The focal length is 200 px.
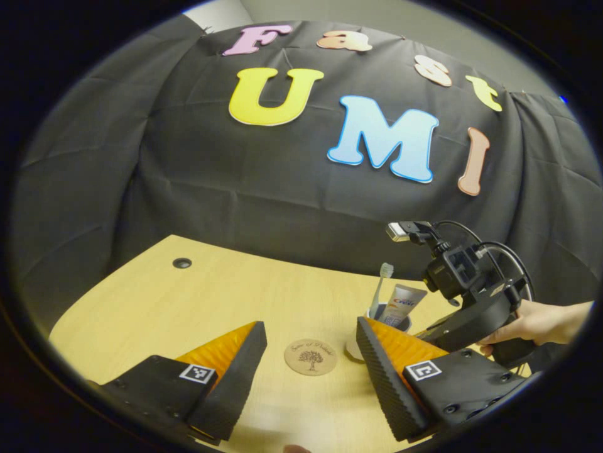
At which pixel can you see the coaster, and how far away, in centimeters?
[310, 357], 32.6 centimeters

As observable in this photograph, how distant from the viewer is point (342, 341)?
384mm

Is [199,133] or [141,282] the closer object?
[141,282]

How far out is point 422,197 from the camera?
734mm

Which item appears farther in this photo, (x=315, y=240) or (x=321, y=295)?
(x=315, y=240)

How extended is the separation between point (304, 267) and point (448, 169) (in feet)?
2.519

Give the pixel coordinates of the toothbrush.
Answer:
[380, 285]

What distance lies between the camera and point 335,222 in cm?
76.6

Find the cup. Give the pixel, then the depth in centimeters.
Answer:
(352, 349), 33.6 centimeters

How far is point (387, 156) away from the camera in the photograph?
69.2 centimetres

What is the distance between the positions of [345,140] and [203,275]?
0.713 m

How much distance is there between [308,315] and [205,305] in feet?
0.841

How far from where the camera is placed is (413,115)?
2.059ft

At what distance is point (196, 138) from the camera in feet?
2.209

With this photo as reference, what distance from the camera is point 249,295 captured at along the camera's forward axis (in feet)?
1.622

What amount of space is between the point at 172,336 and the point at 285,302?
0.310 meters

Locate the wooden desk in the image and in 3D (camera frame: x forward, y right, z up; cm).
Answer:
[190,302], at (40.3, -27.3, -20.4)

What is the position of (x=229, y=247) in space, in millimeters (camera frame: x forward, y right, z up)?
(794, -300, -97)

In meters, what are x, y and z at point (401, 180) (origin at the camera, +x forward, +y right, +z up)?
(0.721, 0.398, 0.213)

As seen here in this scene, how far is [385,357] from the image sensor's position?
78 millimetres
